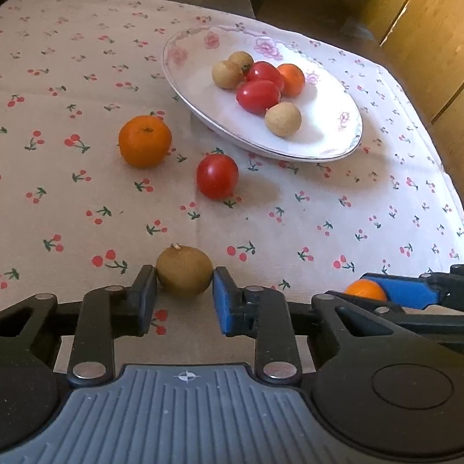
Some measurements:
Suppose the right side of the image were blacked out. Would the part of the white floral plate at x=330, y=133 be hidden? Yes.
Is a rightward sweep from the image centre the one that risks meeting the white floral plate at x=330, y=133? Yes.
